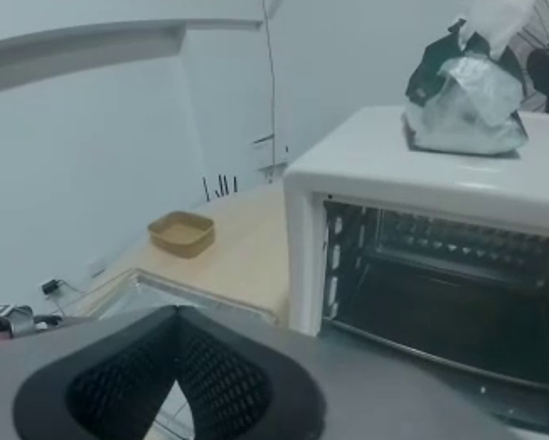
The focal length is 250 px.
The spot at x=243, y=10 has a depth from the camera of 1.281 m.
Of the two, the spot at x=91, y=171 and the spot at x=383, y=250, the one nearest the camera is the spot at x=383, y=250.
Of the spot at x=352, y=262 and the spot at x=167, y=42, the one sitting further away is the spot at x=167, y=42.
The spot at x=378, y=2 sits 1.149 m from the camera.
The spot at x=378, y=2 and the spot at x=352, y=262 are 1.525 m apart.
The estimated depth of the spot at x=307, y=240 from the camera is 0.213 m.
